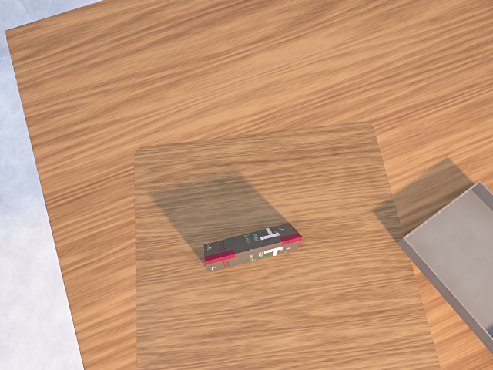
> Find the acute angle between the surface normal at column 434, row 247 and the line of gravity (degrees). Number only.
0
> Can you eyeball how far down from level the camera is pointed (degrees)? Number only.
67
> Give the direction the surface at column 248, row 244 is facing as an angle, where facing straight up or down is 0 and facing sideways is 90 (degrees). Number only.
58
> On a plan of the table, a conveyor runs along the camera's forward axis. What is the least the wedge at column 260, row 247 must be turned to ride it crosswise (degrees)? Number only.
14
